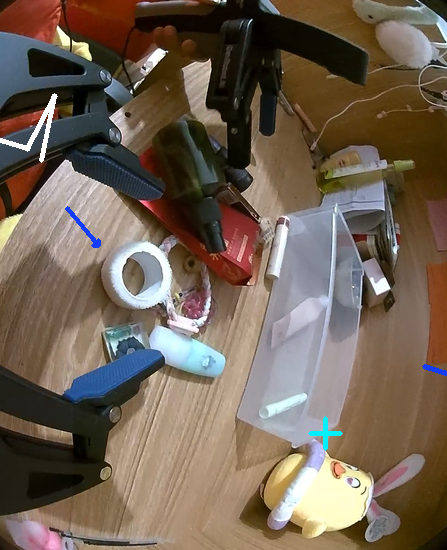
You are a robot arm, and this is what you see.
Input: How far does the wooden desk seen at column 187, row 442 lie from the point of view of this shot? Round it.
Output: Approx. 6 inches.
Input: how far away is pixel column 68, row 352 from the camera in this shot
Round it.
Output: Approx. 4 inches.
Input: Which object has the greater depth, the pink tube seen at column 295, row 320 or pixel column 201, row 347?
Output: The pink tube seen at column 295, row 320.
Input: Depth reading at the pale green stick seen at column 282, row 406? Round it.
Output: Approx. 7 inches.
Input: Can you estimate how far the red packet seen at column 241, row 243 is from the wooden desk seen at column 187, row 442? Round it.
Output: Approx. 7 inches.
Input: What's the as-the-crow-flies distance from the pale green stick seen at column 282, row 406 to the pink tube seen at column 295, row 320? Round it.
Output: Approx. 3 inches.
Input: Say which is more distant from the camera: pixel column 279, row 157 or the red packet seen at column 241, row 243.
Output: Pixel column 279, row 157.
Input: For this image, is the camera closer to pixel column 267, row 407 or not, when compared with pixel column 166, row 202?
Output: No.
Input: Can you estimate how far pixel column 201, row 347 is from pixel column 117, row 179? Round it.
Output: Approx. 5 inches.
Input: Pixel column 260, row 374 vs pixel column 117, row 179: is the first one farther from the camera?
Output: Yes.
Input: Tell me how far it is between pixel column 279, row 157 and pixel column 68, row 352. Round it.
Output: Approx. 14 inches.
